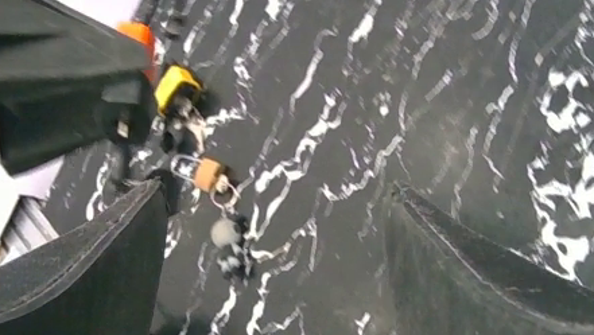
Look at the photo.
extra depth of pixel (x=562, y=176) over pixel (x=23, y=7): 0.137m
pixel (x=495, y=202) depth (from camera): 0.393m
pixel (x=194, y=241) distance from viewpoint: 0.566m
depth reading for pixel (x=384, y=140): 0.461m
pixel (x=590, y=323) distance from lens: 0.063m
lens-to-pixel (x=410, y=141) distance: 0.445m
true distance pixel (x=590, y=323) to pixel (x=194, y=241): 0.522m
